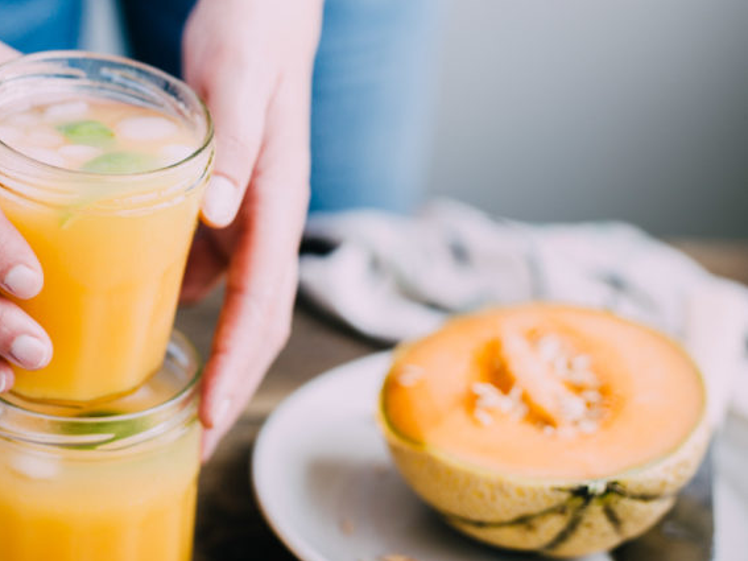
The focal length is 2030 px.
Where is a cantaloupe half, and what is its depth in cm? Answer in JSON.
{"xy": [546, 425], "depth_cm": 71.5}
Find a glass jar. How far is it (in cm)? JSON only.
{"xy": [95, 205], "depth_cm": 62.9}
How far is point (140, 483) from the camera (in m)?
0.684
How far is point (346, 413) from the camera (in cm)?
80.0
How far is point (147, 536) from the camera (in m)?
0.688
